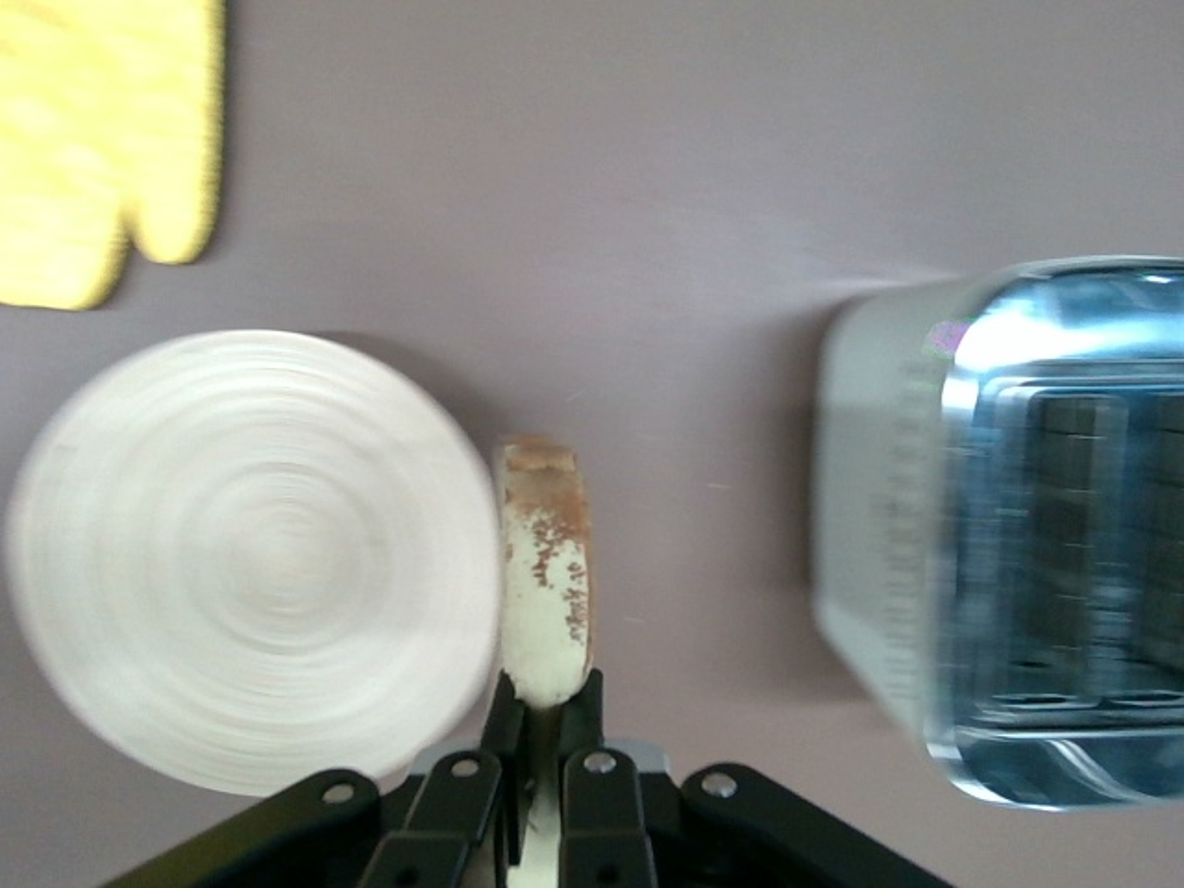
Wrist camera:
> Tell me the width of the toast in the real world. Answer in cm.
1.9 centimeters.
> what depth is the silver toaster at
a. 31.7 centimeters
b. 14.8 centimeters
a
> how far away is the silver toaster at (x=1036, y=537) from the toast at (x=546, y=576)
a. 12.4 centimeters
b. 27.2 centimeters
b
